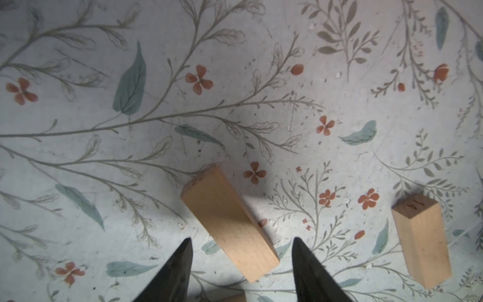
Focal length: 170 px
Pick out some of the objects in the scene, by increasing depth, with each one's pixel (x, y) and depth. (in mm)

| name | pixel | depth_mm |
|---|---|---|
| wooden block | [210, 196] | 97 |
| wooden block | [418, 218] | 124 |

